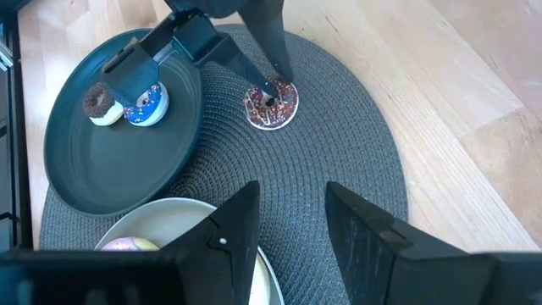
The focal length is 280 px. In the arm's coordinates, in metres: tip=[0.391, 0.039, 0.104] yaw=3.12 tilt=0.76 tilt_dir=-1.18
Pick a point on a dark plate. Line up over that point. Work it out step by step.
Dark plate: at (112, 163)
Spot straight below the gripper: (337, 220)
Gap right in the picture ≈ -0.226 m
Gap up in the picture ≈ 0.063 m
Picture right, in the arm's axes = (cos(yaw), sin(yaw)) = (cos(3.12), sin(3.12)) = (-1.000, 0.022)
Picture up, in the arm's axes = (-sin(yaw), cos(yaw)) = (-0.022, -1.000)
Move = gap right * picture right + gap up * picture up = -0.226 * (-1.000, 0.022) + 0.063 * (-0.022, -1.000) = (0.225, -0.068) m
Target = tip + move = (0.391, 0.039) + (0.225, -0.068) = (0.616, -0.029) m
Length of the move = sqrt(0.225^2 + (-0.068)^2) = 0.235 m
Lined up before moving (within 0.02 m)? 0.235 >= 0.02, so no
